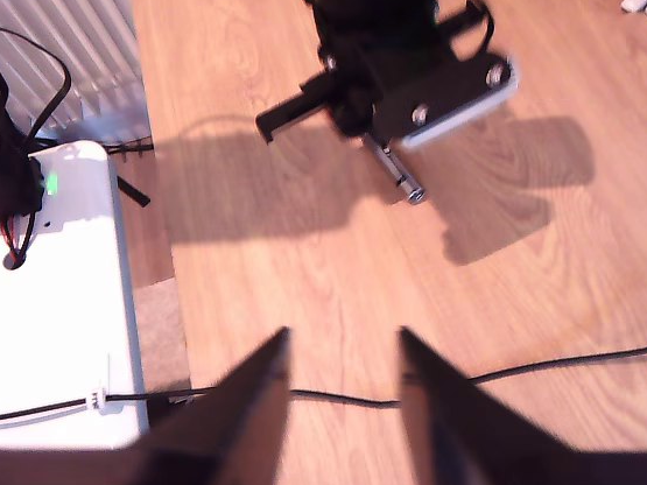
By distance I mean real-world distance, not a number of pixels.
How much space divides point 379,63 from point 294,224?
18.1 centimetres

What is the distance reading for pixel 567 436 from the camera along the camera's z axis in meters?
0.344

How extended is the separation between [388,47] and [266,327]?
0.219m

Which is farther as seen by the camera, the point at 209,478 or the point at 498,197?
the point at 498,197

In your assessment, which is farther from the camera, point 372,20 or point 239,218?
point 239,218

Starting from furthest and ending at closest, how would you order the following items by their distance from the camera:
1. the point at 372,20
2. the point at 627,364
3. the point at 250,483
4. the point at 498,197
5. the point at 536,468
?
1. the point at 498,197
2. the point at 627,364
3. the point at 372,20
4. the point at 250,483
5. the point at 536,468

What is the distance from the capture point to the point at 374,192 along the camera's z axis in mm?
438

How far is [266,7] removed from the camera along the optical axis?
0.546 m

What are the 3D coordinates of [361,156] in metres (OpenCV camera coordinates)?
(0.033, -0.074, 0.454)

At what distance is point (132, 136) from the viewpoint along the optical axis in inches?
48.68

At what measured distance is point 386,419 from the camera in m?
0.361

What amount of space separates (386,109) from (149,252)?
110.6 centimetres

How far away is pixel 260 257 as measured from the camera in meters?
0.424

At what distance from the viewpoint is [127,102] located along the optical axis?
112.7 cm

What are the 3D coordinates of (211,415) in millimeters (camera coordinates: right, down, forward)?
(-18, 29, 89)

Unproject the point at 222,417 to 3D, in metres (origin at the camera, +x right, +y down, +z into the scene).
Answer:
(-0.017, 0.029, 0.088)

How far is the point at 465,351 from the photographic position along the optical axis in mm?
374

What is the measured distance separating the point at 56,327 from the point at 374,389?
10.04 inches

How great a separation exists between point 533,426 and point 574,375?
31.1cm

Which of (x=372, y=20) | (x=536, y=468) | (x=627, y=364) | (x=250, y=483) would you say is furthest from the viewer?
(x=627, y=364)

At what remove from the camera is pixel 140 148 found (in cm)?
129.8

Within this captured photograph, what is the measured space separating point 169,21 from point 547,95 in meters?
0.381

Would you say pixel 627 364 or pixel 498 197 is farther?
pixel 498 197
